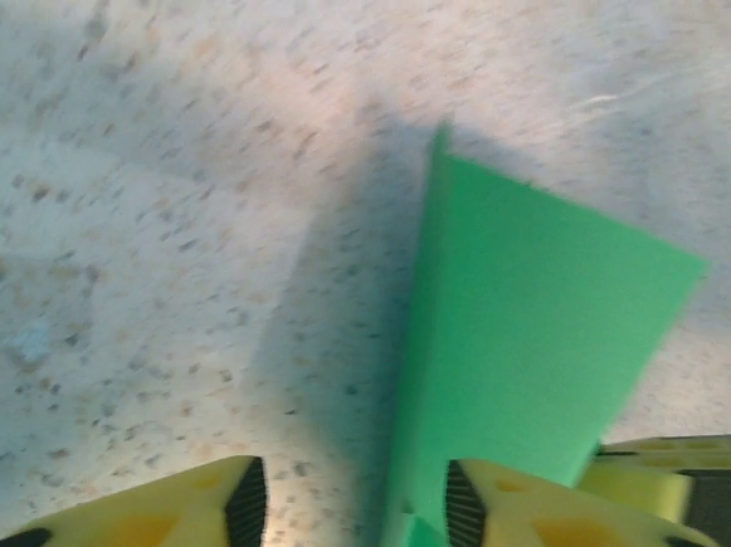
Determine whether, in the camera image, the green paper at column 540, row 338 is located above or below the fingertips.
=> above
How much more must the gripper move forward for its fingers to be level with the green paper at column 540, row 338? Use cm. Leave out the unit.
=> 3.9
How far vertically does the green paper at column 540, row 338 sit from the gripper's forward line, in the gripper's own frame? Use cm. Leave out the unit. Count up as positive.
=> 0.8
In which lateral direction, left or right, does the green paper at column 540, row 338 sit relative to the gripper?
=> right
